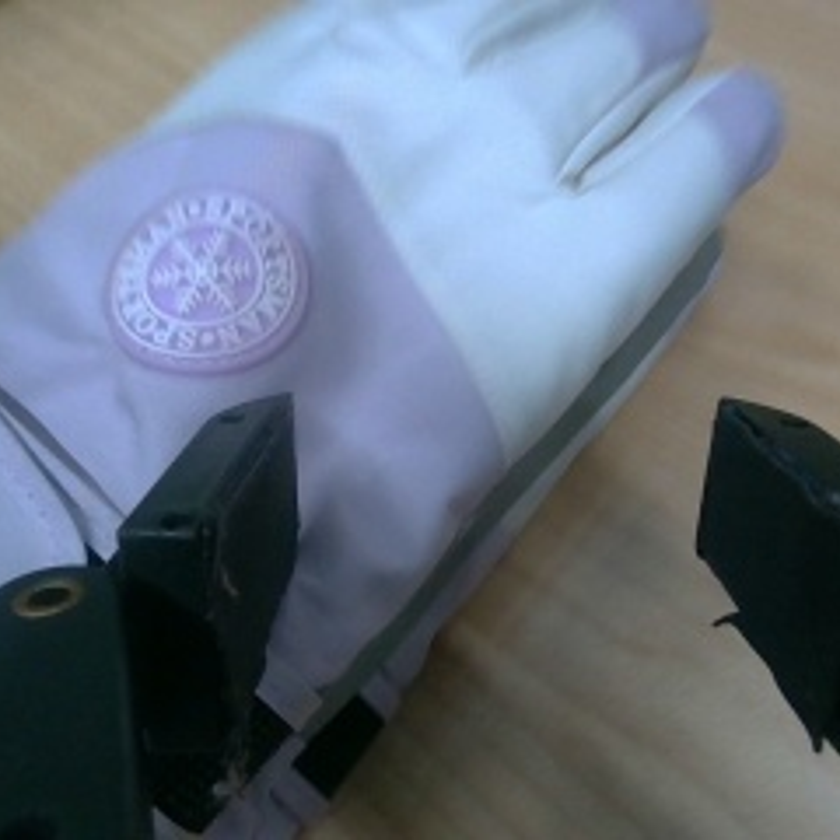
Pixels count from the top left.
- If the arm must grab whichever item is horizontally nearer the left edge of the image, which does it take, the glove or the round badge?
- The round badge
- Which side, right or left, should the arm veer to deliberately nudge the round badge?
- Left
